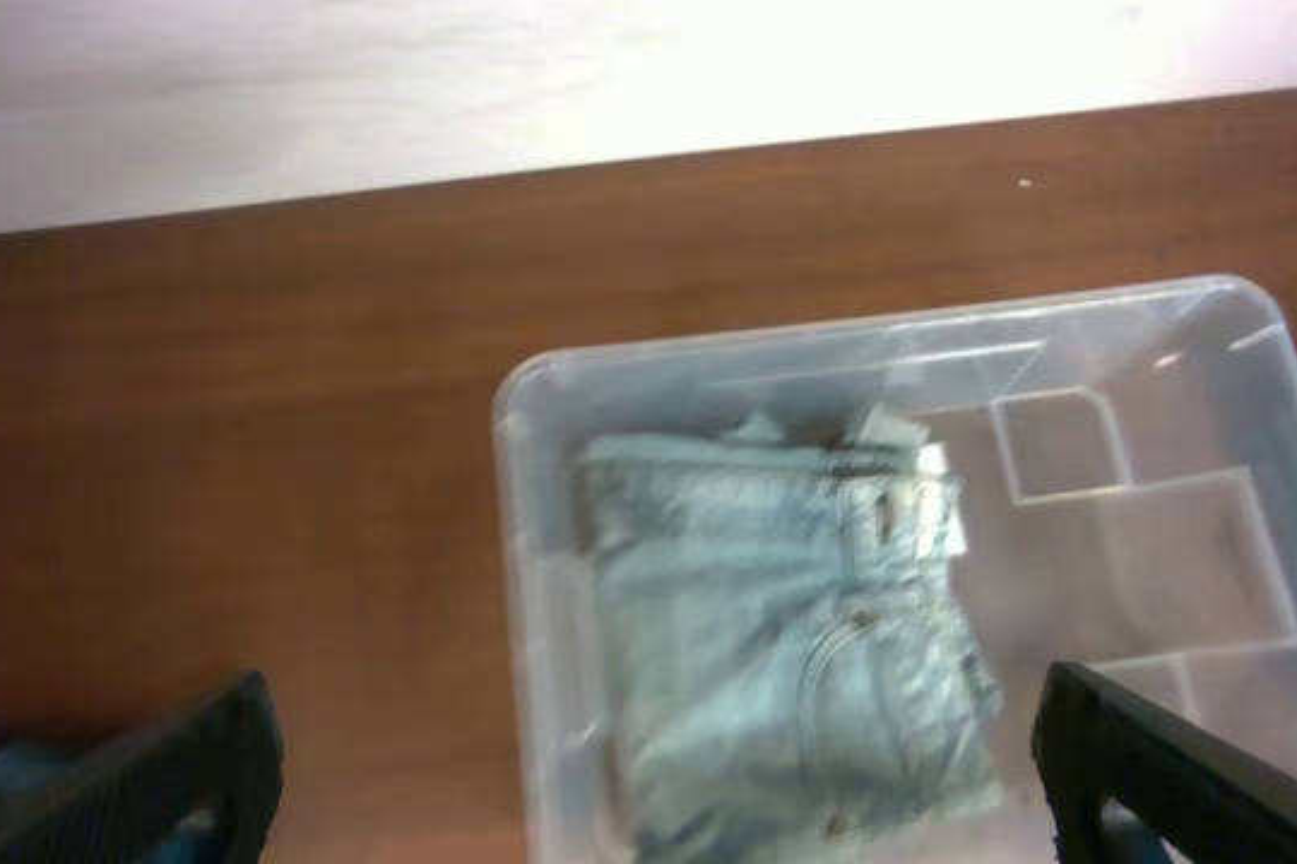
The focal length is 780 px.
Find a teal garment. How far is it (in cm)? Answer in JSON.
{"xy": [802, 694], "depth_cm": 41.5}
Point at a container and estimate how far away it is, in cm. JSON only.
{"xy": [1168, 564], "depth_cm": 49.1}
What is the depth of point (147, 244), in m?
0.553
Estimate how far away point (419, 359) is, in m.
0.529
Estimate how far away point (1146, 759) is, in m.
0.074
